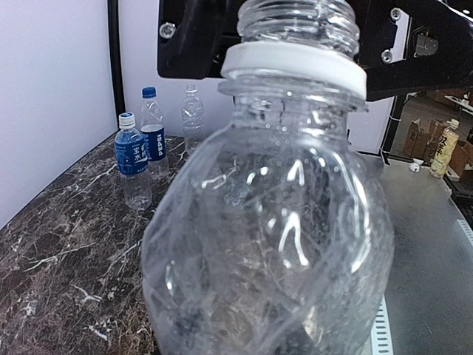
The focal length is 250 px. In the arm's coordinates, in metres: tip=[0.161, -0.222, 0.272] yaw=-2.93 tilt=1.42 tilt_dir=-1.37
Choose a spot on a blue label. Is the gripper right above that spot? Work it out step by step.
Blue label: pixel (131, 159)
Where the gripper would land: below the image
Gap right in the image ≈ -0.185 m
Gap up in the image ≈ 0.358 m
Image right, in the arm's axes = (cos(yaw), sin(yaw)) = (cos(-2.93), sin(-2.93)) = (-0.978, -0.210)
Image up, in the arm's axes = (-sin(yaw), cos(yaw)) = (0.210, -0.978)
Move = gap right × image right + gap up × image up = -0.185 × (-0.978, -0.210) + 0.358 × (0.210, -0.978) = (0.256, -0.311) m
Goal = tip + move = (0.161, -0.222) + (0.256, -0.311) = (0.417, -0.533) m
Distance to move = √(0.256² + (-0.311)²) = 0.403 m
Lined up (within 0.02 m)? 0.403 ≥ 0.02, so no
